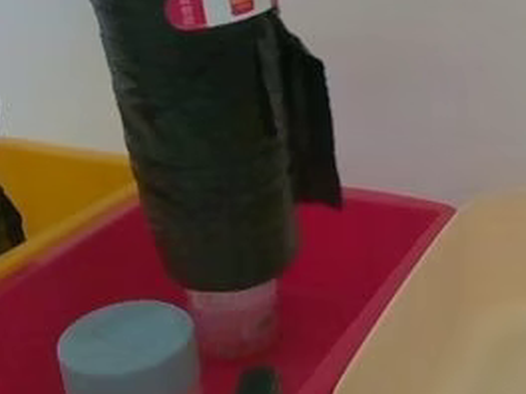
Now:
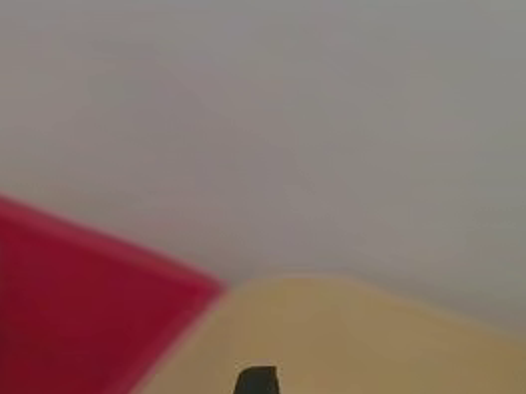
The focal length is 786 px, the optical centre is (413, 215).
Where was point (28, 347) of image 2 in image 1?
[305, 293]
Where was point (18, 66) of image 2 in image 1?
hidden
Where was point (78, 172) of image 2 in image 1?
hidden
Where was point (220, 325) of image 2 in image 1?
[459, 234]
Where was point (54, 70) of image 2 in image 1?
hidden
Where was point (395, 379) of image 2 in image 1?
out of view
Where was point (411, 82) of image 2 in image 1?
out of view
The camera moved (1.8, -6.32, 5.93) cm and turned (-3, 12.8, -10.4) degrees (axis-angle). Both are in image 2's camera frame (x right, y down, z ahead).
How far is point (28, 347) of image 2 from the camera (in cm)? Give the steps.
Match in image 1: (305, 293)
Lens distortion: small
With the camera's turn undone = (305, 293) rotated by (3, -12.8, 10.4) degrees = (109, 217)
Shift in y = 217 − 347 = -130 px
Pixels from centre = 217 − 215 = 2 px
Depth = (focal length × move down − pixels from centre × move ahead) / shift = (786 × (-6.32) − 2 × 5.93) / (-130) = (-4967.52 − 11.86) / (-130) = -4979.38 / (-130) = 38.3 cm
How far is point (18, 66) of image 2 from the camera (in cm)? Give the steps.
Match in image 1: hidden, so can't triangulate
Depth by eye ≈ 45.1 cm
